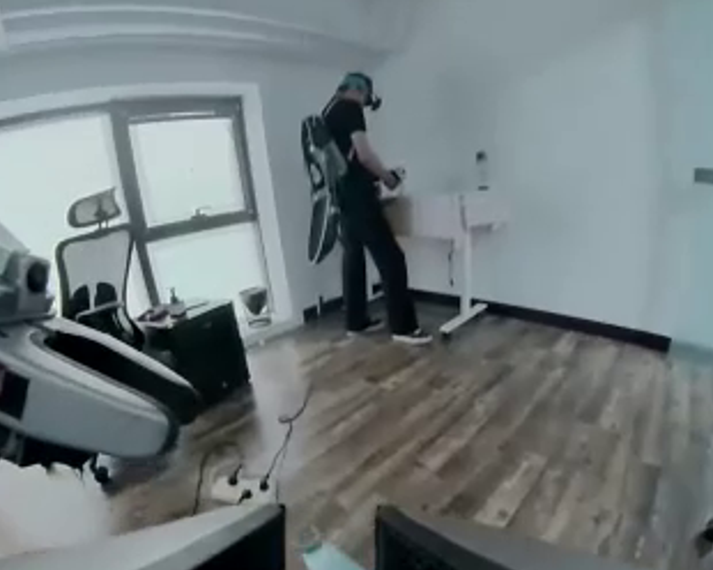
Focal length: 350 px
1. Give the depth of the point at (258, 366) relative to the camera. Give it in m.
2.13 m
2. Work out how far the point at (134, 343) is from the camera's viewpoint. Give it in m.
1.46 m
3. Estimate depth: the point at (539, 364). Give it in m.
1.79 m
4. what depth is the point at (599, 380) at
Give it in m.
1.57 m
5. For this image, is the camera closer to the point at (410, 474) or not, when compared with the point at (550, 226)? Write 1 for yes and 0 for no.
1
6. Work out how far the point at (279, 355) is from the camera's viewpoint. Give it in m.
2.27 m
